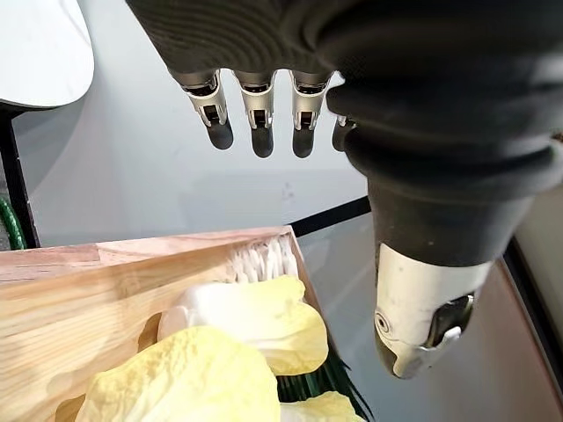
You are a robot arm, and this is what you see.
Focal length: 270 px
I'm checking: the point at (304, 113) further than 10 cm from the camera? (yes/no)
yes
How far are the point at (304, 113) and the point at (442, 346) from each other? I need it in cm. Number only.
13.5
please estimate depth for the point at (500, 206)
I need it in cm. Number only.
6.0
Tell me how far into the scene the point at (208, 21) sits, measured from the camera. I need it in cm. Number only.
6.7
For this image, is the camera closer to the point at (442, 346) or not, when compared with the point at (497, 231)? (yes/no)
no
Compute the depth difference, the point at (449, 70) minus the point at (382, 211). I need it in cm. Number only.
-2.8
